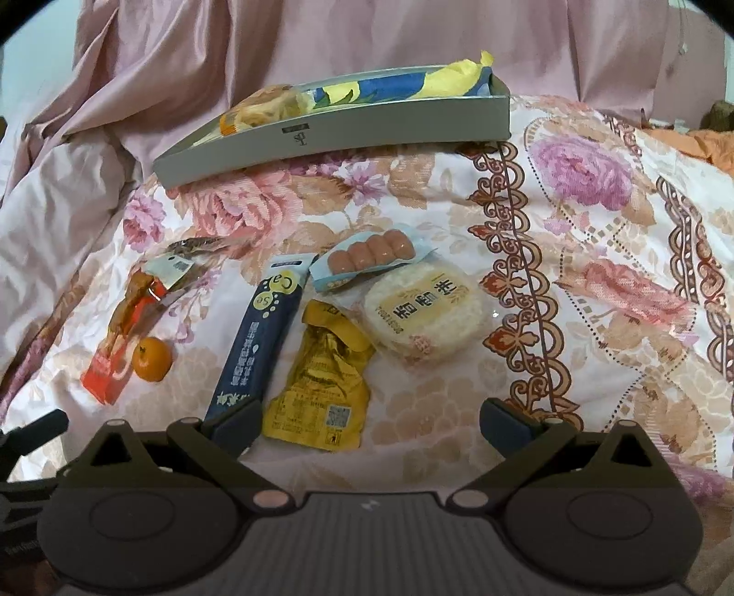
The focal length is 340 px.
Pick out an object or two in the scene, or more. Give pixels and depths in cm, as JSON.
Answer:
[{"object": "round rice cake", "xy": [425, 312], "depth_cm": 19.7}, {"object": "bedspread", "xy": [597, 284], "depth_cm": 19.8}, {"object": "pouch", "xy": [324, 390], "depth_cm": 19.8}, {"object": "long stick pack", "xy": [262, 339], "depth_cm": 22.6}, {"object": "tray", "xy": [340, 133], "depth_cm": 23.8}, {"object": "sausage pack", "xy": [372, 257], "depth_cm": 24.9}]

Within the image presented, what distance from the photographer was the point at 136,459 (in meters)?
0.06

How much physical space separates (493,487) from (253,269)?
0.27 m

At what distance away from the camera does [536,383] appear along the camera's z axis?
0.18 meters

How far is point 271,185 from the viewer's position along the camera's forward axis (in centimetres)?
30.2

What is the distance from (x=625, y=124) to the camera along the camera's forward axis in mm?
287

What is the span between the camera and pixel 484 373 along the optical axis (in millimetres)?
188

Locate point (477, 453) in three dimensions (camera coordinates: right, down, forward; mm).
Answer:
(52, 67, 152)

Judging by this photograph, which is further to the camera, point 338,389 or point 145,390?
point 145,390

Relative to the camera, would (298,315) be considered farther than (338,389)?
Yes

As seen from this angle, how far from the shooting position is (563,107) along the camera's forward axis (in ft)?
0.88

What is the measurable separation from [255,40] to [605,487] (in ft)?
2.20

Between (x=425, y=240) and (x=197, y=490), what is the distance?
243 millimetres

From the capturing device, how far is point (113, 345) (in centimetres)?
24.0

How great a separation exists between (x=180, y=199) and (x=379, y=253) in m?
0.27

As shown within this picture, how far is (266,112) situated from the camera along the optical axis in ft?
0.86

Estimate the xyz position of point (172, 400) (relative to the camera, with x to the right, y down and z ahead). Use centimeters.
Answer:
(-15.0, 6.2, 21.9)

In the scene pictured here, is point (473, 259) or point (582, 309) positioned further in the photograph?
point (473, 259)
